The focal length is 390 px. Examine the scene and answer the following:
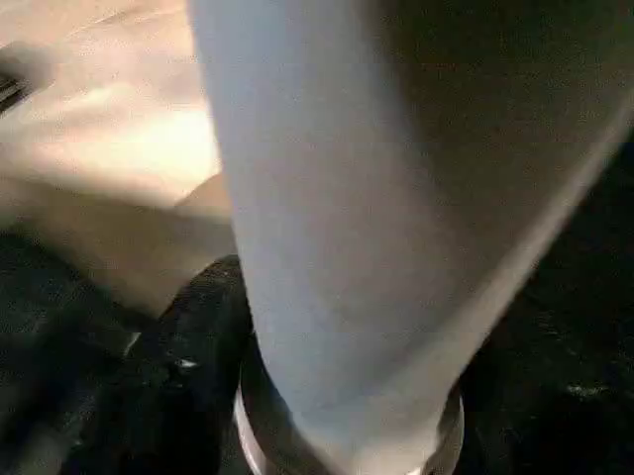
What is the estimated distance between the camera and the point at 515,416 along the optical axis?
67 millimetres

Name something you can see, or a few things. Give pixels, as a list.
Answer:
- socket ring (452,433)

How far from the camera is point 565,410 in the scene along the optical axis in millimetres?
61

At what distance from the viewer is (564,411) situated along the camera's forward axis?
61mm

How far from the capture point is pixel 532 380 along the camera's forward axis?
0.07 meters

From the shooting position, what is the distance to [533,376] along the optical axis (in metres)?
0.07
